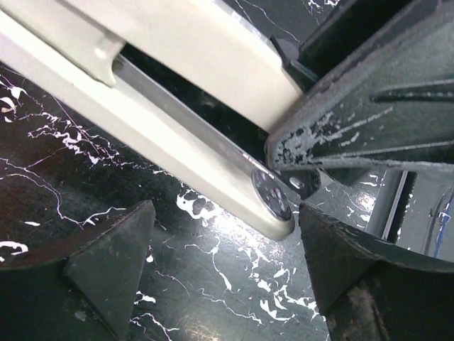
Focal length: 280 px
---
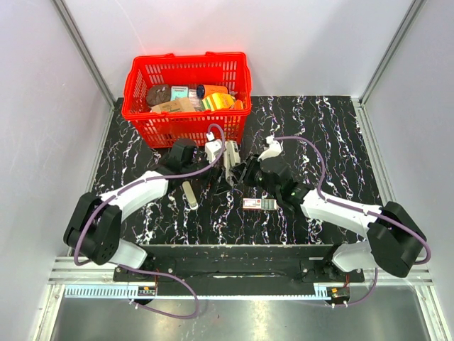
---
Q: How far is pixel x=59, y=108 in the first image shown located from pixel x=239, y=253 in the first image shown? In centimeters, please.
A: about 20.4 centimetres
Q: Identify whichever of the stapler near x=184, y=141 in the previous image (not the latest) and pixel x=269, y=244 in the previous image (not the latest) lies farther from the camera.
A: pixel x=269, y=244 in the previous image (not the latest)
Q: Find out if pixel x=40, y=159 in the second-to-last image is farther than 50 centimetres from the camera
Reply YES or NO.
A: NO
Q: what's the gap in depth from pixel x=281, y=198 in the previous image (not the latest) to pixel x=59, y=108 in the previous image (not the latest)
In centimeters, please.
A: about 10.7 centimetres
